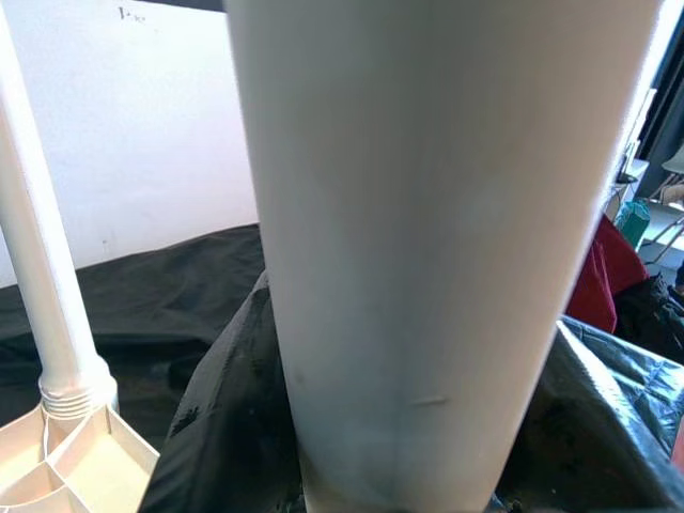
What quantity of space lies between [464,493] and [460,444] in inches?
0.40

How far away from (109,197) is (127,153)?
0.065 meters

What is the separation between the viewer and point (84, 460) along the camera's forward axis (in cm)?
32.7

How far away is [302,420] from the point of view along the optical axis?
0.205 ft

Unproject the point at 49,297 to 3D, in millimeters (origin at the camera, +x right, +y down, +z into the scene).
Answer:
(-226, 31, 327)

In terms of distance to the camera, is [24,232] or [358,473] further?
[24,232]

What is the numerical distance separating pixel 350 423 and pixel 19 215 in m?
0.331

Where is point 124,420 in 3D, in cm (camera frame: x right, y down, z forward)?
(-18.8, 13.8, 36.4)

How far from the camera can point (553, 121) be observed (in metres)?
0.047

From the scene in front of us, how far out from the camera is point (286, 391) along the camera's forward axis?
0.063 m

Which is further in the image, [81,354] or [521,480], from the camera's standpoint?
[81,354]

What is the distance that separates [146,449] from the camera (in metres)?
0.322

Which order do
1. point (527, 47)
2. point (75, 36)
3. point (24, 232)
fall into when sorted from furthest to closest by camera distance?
point (75, 36) → point (24, 232) → point (527, 47)

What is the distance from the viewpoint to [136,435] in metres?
0.333

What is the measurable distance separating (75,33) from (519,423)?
63.2 centimetres

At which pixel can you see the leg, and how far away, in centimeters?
[428,246], 5.4 centimeters

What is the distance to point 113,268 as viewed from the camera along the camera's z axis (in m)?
0.604

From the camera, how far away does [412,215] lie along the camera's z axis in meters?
0.052
